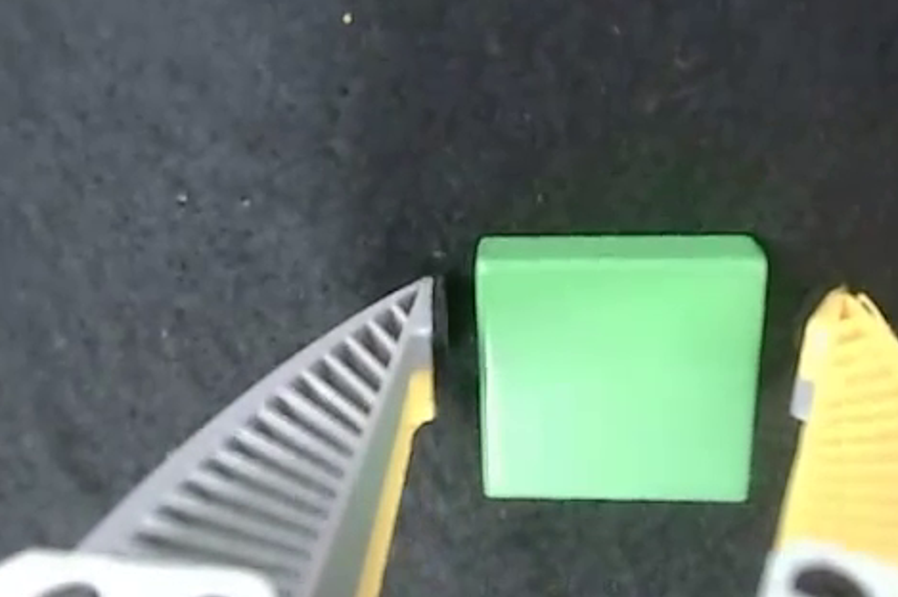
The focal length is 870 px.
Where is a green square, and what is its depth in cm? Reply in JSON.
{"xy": [619, 366], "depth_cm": 11.5}
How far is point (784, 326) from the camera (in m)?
0.118
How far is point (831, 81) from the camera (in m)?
0.107
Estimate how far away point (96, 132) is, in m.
0.113
